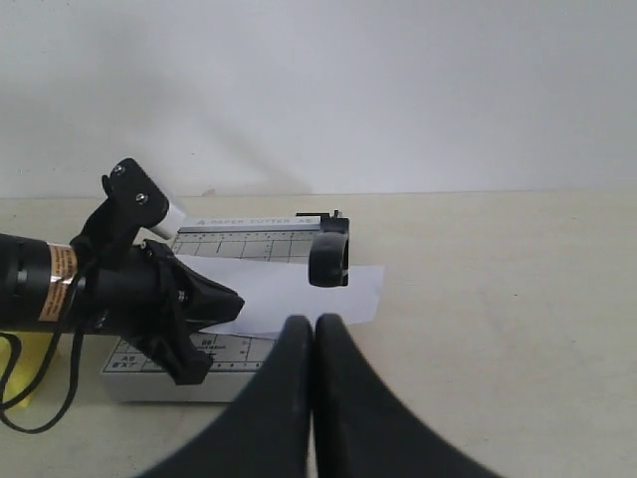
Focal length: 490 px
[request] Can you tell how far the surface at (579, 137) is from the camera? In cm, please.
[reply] 63.5 cm or so.
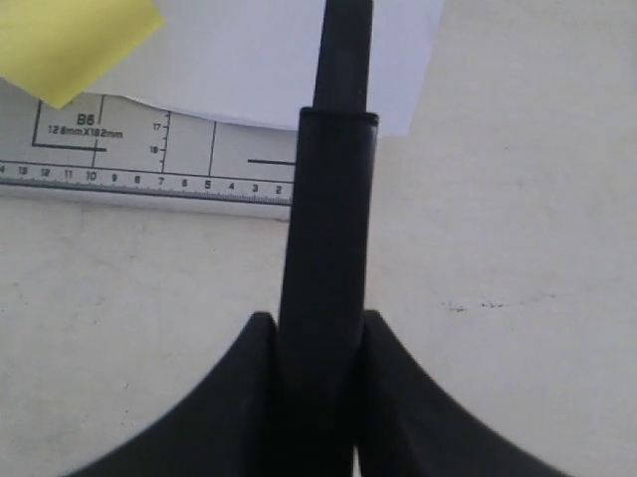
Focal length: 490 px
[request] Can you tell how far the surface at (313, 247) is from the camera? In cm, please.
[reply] 9.0 cm or so.
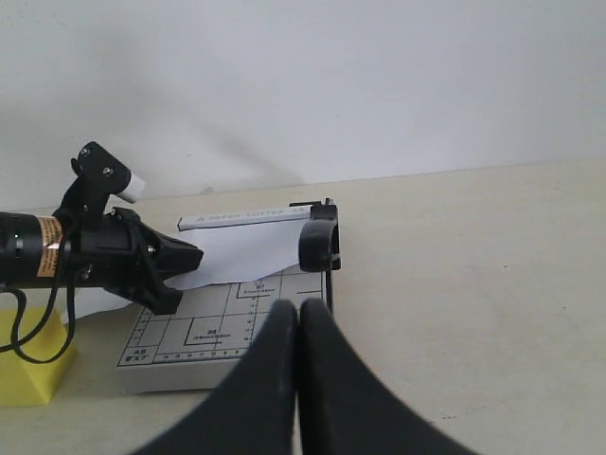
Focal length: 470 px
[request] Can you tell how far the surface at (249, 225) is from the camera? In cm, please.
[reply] 56.0 cm or so.
